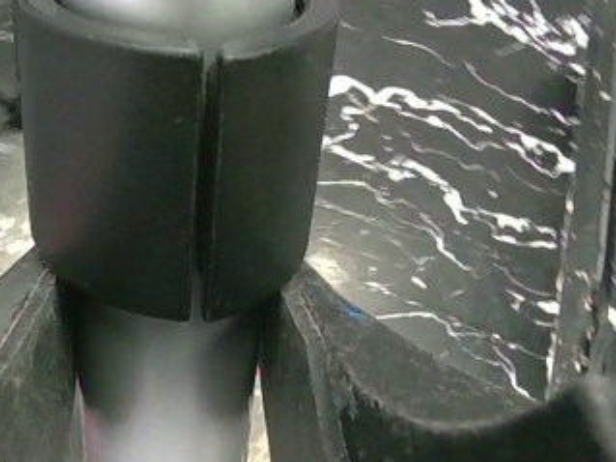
[request] Depth to point <364, 60>, please.
[reply] Roughly 20.4 inches from the viewpoint.
[request] If you measured straight from point <155, 263> to point <578, 190> with a ruler, what would you get?
[reply] Roughly 19.1 inches.
[request] How distant is point <364, 60> from point <369, 109>?
[reply] About 1.5 inches apart.
